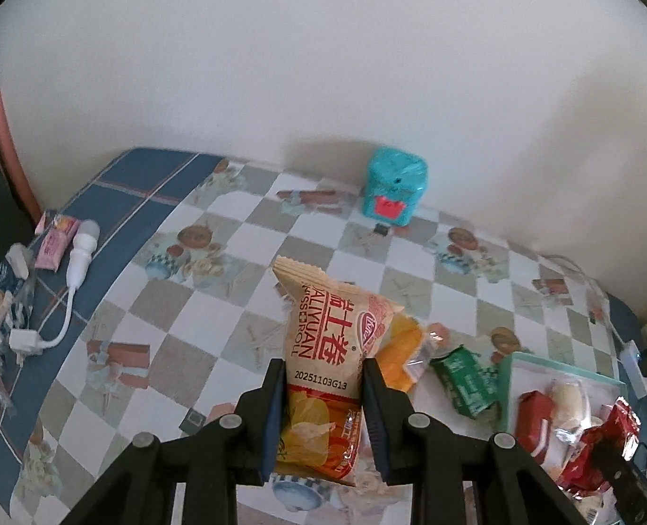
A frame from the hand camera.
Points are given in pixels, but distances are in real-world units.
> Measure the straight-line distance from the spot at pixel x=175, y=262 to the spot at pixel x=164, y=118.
Close to 0.347 m.
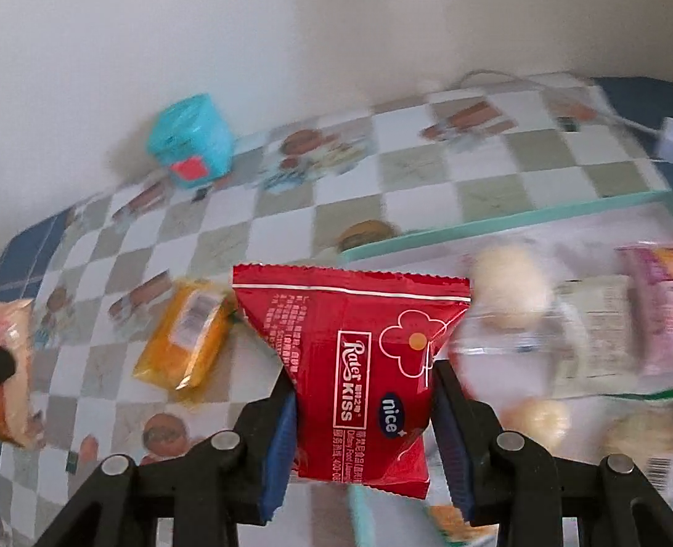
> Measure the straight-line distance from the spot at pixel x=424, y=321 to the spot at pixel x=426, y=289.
Close to 0.010 m.
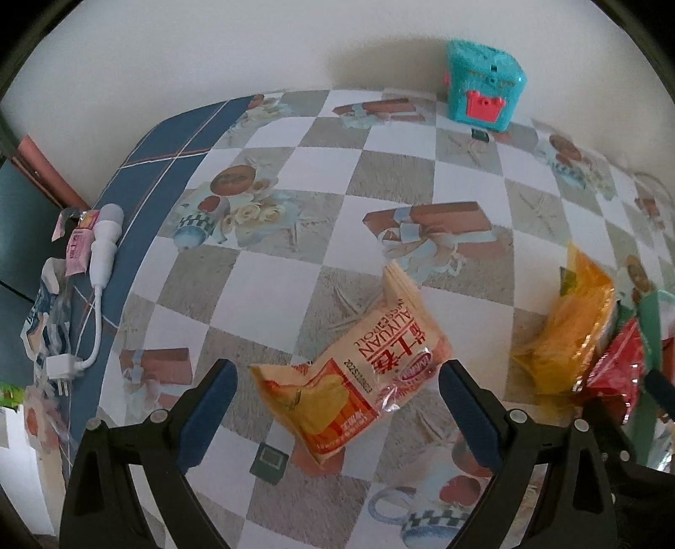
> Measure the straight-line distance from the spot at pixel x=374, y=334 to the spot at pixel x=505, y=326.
Close to 0.095 m.
